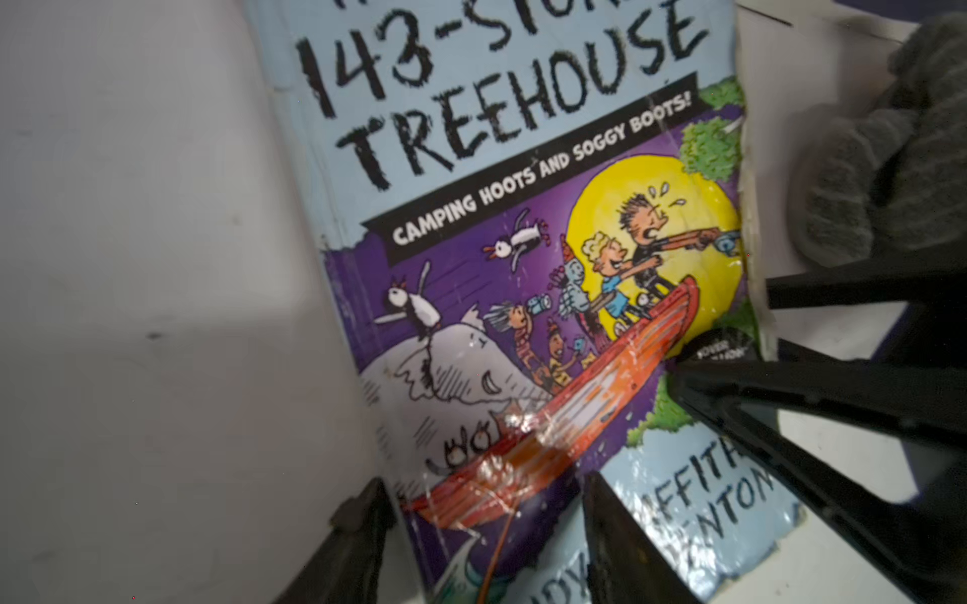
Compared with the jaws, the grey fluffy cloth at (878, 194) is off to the right.
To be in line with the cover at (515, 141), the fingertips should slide 9 mm to the right.
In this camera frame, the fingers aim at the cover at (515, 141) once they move up.
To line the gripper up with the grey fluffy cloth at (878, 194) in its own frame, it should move 178 mm to the right and 59 mm up.
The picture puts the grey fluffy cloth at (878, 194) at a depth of 152 mm.
